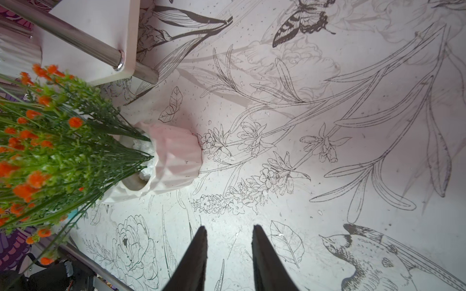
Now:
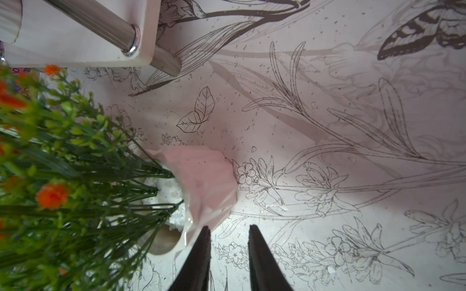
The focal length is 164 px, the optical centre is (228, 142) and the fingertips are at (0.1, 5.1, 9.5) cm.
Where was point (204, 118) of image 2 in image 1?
[176, 109]
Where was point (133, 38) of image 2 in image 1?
[120, 58]
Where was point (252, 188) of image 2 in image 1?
[211, 150]
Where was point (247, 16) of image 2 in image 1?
[197, 34]
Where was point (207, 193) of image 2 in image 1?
[171, 146]
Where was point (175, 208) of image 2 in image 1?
[150, 157]
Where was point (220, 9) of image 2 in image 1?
[181, 33]
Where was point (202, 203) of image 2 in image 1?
[167, 150]
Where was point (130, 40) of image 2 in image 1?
[118, 59]
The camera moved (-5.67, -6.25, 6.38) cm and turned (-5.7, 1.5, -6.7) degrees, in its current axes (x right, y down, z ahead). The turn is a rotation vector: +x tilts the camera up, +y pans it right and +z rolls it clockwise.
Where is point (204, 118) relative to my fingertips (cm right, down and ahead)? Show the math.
Match in image 1: (176, 109)
Lens distortion: small
With the camera's turn undone = (176, 109) rotated by (5.7, -1.5, 6.7) degrees = (175, 85)
Disparity in y = 85 − 118 = -33 px
Pixels from centre = 85 − 142 = -57 px
Depth = (focal length × move down − pixels from centre × move ahead) ÷ disparity = (164 × (-6.25) − (-57) × 6.38) ÷ (-33) = (-1025 − (-363.66)) ÷ (-33) = -661.34 ÷ (-33) = 20.0 cm
Right of the camera = (x − centre x) × depth ÷ focal length = (204 − 228) × 20.0 ÷ 164 = -2.9 cm
Down from the camera = (y − centre y) × depth ÷ focal length = (118 − 142) × 20.0 ÷ 164 = -2.9 cm
From the fingertips = (right, down, depth) − fingertips = (-2.9, -2.9, 20.0) − (0.1, 5.1, 9.5) = (-3.0, -8.0, 10.5) cm
Is that point where the fingertips would close? no
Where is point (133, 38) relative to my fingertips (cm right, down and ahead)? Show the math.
Match in image 1: (120, 58)
Lens distortion: small, but non-square pixels can throw off triangulation
Depth by eye ≈ 16.3 cm
Right of the camera ≈ -9.5 cm
Down from the camera ≈ -9.7 cm
From the fingertips = (right, down, depth) − fingertips = (-9.5, -9.7, 16.3) − (0.1, 5.1, 9.5) = (-9.6, -14.8, 6.8) cm
Is that point where the fingertips would close? no
